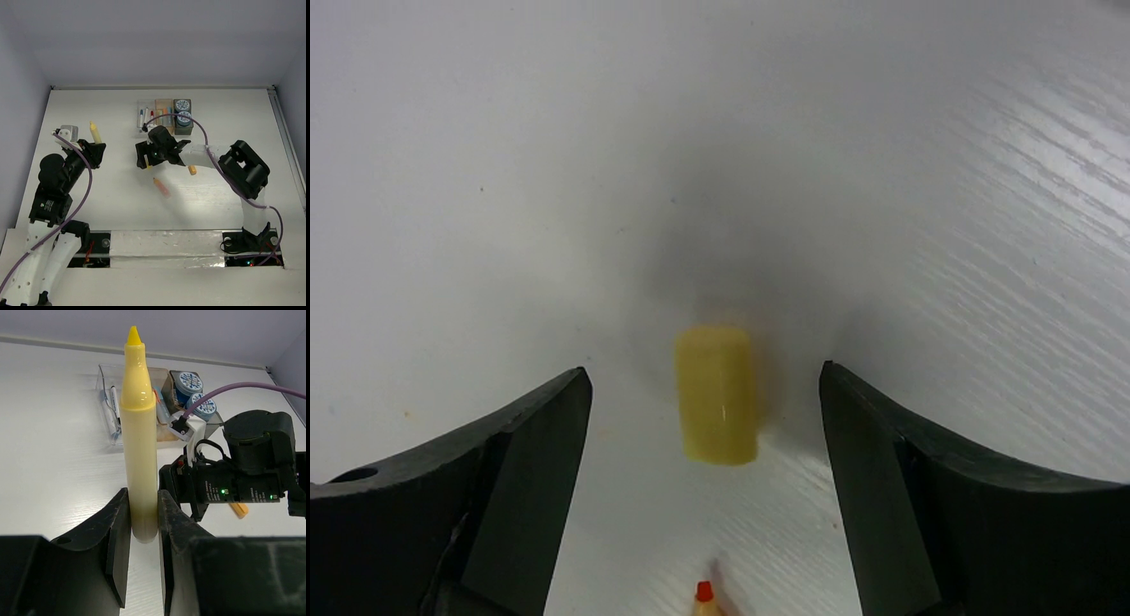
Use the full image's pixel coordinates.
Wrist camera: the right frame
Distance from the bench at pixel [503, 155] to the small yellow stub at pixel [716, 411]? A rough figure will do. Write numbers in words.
Twelve centimetres
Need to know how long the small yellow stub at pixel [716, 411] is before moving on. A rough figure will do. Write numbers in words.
Four centimetres
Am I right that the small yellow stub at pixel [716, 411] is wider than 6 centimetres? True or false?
False
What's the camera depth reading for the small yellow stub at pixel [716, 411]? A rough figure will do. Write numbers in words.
Sixteen centimetres
